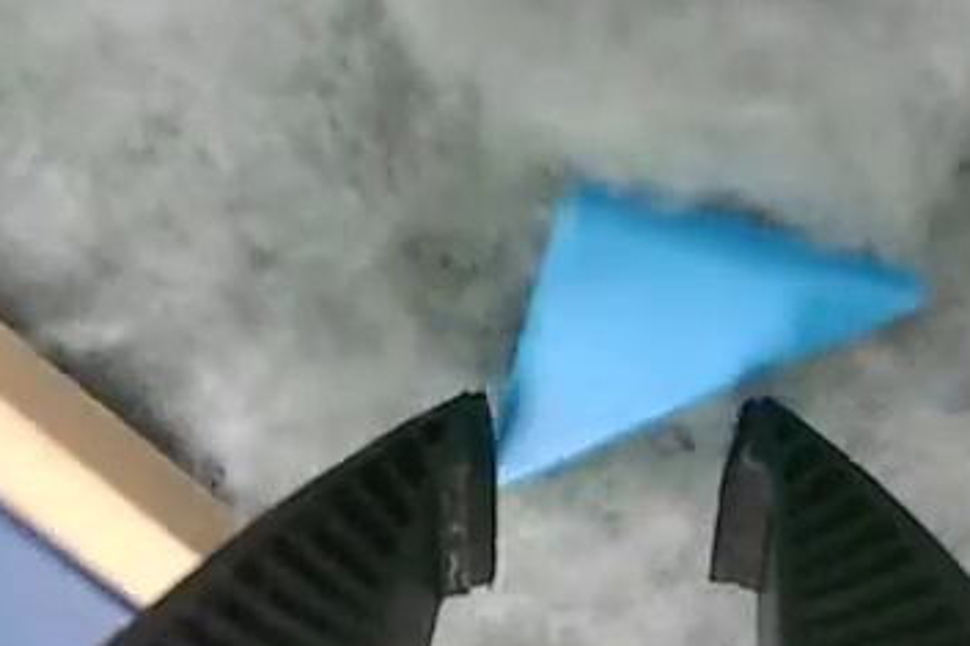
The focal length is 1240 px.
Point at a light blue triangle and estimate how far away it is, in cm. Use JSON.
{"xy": [691, 314], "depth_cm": 11.4}
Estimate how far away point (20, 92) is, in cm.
11.5
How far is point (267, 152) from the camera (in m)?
0.117
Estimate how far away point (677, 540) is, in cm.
13.4
